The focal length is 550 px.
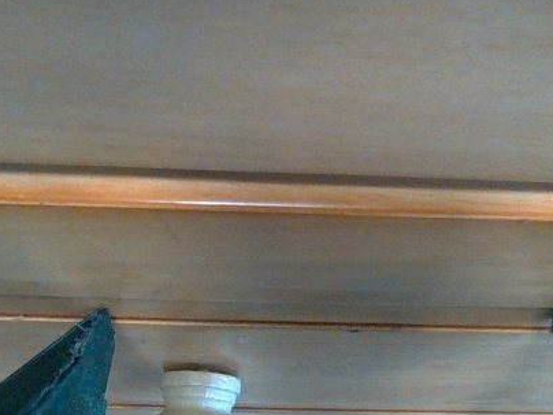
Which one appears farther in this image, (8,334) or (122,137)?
(8,334)

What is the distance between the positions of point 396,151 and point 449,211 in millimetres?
13

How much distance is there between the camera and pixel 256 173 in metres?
0.066

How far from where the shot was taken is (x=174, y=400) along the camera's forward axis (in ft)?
0.399

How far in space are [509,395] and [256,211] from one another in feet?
0.343

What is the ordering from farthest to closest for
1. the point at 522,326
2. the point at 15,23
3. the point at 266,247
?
the point at 522,326 > the point at 266,247 > the point at 15,23

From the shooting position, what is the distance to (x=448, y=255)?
0.257 ft

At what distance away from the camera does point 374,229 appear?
73 millimetres

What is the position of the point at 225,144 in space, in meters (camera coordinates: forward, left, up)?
(0.063, 0.006, 0.007)

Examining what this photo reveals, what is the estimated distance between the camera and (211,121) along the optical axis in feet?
0.198

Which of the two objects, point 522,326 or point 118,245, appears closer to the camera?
point 118,245

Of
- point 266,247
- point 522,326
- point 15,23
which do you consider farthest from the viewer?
point 522,326

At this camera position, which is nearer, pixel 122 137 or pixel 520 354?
pixel 122 137

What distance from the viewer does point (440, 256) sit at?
0.079 m

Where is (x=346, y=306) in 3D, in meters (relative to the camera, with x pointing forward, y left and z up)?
(0.094, -0.012, -0.017)

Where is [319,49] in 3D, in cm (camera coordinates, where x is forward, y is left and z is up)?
(5.3, -0.4, 1.6)

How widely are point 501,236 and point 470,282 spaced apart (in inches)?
0.55

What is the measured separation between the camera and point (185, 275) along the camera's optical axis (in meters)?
0.085

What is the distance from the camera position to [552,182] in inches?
2.66

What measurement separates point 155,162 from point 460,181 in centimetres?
3.7

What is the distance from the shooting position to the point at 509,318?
0.327ft

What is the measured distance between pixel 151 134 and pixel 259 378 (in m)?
0.087

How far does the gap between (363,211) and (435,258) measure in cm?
1.6
